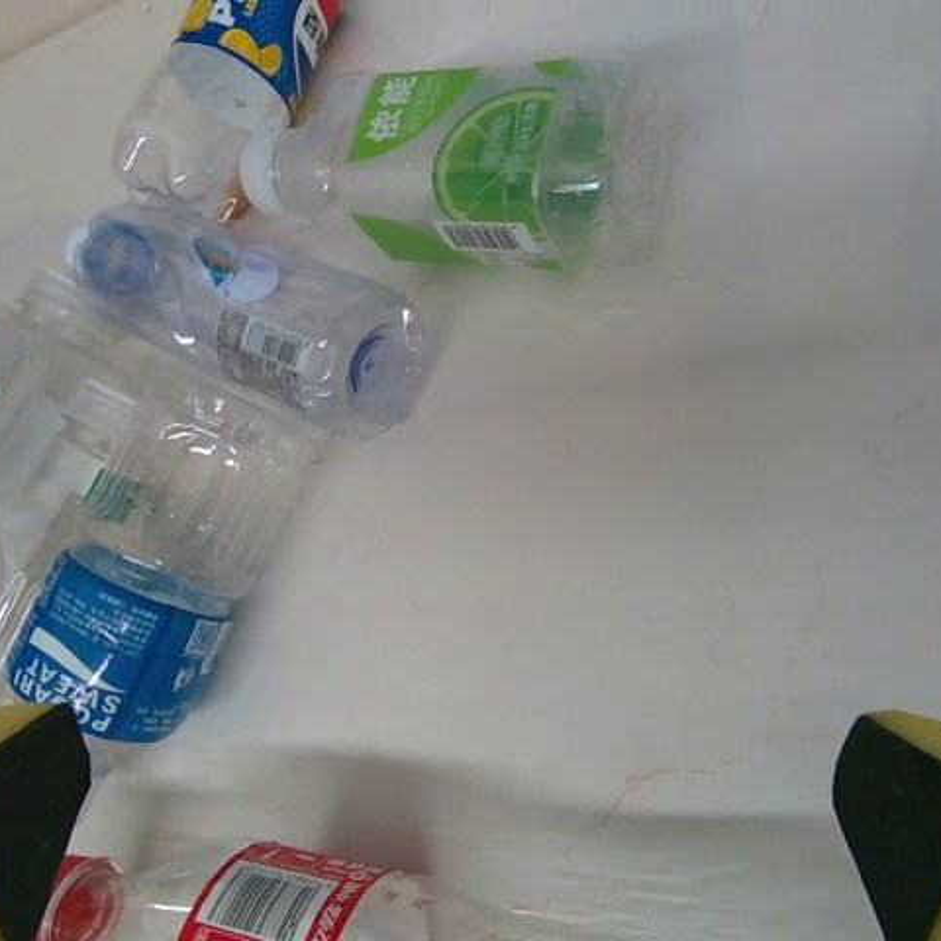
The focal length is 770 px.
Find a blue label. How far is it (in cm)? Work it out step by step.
Pixel: (122, 657)
Edges: (26, 621), (200, 693)
Apparent size = √((200 - 26)² + (693 - 621)²) = 188 px
True size ≈ 6.1 cm
Distance from the camera = focal length × true size / apparent size = 770 × 6.1 / 188 = 25.0 cm
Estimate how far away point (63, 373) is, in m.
0.315
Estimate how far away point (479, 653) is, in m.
0.250
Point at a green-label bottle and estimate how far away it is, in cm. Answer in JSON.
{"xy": [483, 165], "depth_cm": 23.9}
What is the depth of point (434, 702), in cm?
25.1
